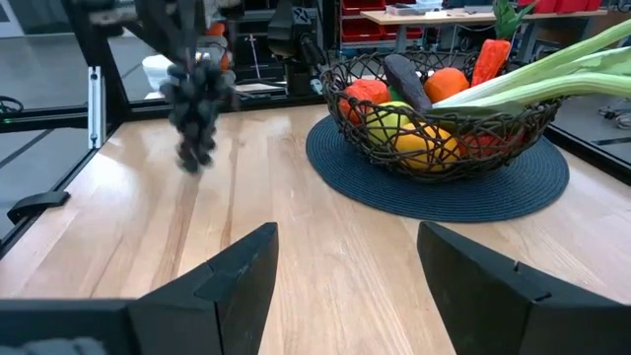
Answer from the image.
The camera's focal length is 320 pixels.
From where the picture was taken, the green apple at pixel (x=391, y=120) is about thirty-five centimetres away.
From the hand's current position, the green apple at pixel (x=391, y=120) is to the right.
